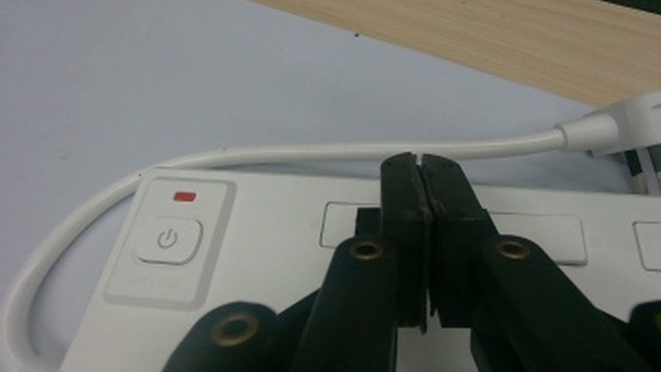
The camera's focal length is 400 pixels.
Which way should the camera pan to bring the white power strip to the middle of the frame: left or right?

left

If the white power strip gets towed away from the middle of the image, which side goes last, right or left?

right

